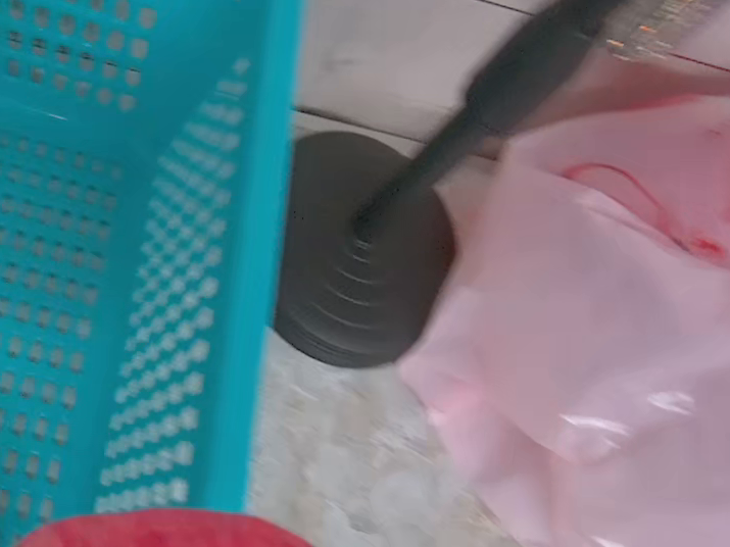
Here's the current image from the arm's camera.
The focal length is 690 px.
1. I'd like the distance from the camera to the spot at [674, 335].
27.4 cm.
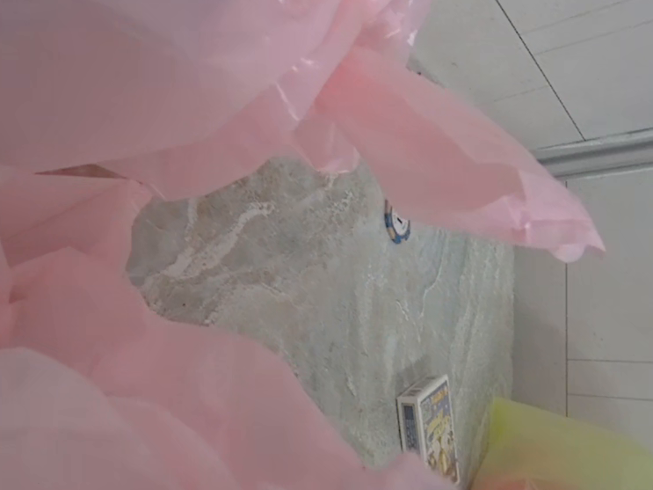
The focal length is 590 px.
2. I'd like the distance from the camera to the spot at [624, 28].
49.5 cm.
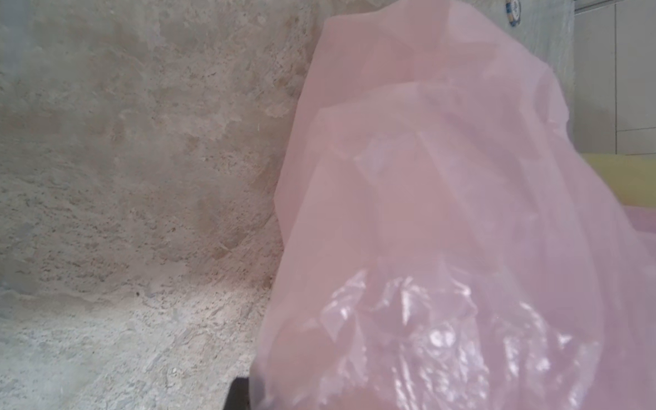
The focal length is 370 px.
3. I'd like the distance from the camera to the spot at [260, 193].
18.2 cm.
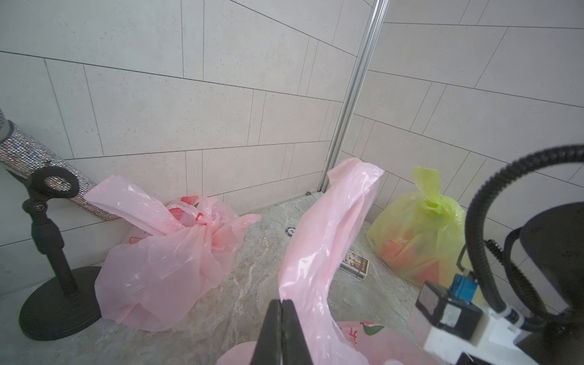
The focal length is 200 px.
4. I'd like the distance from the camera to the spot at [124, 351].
28.3 cm.
